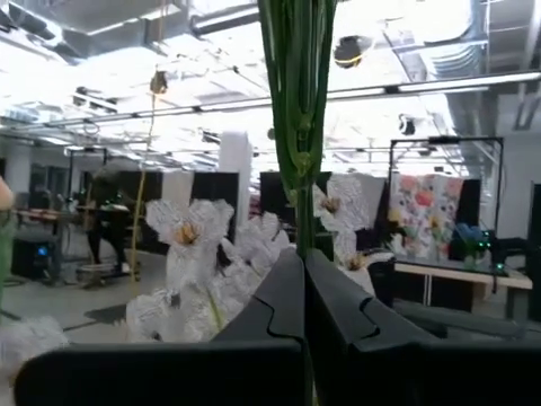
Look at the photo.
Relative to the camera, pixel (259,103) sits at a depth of 5.27 metres.
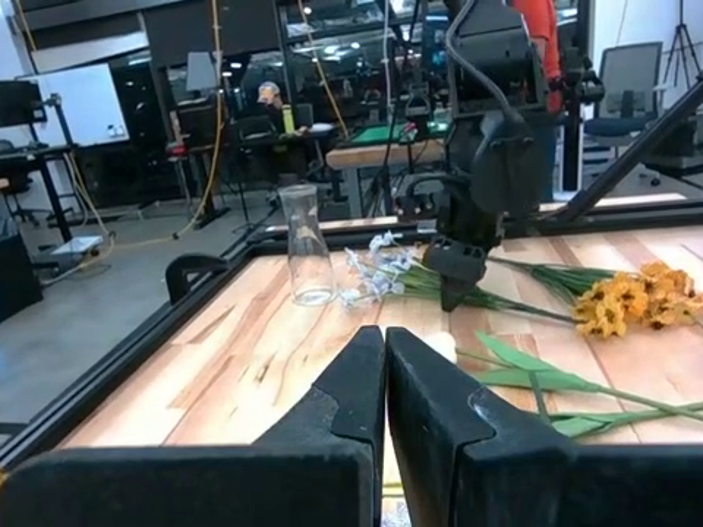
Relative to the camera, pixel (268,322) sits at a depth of 0.57 metres.
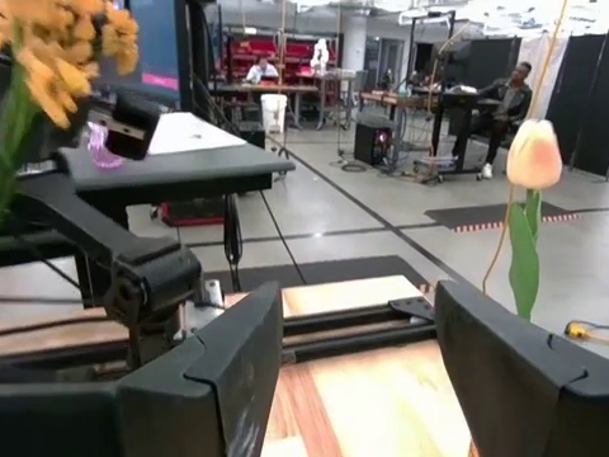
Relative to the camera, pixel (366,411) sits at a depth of 0.44 metres.
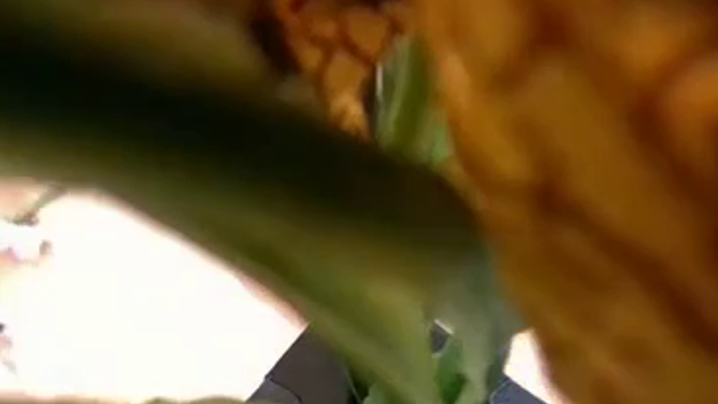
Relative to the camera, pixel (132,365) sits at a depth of 0.36 metres.
